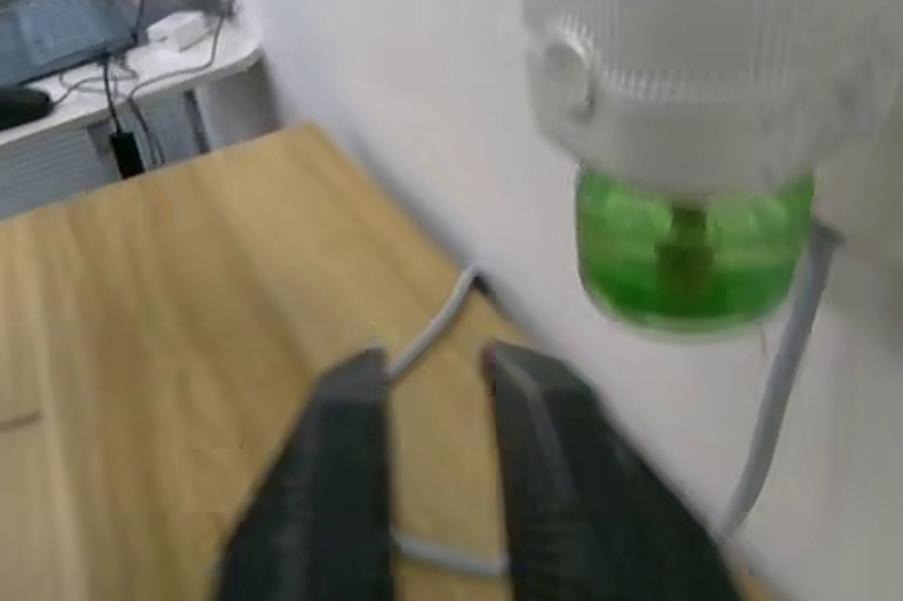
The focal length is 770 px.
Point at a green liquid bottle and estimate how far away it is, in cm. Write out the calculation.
Pixel: (682, 265)
Opposite edges: (578, 249), (799, 257)
Size in pixels = sqrt((799 - 578)**2 + (257 - 249)**2) = 221 px
True size ~ 4.3 cm
Distance = focal length * true size / size in pixels = 770 * 4.3 / 221 = 15.0 cm
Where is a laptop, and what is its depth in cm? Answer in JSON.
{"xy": [64, 28], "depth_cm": 97.6}
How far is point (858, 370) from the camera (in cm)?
22.0
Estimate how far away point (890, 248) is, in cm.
16.6
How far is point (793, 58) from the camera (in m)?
0.110
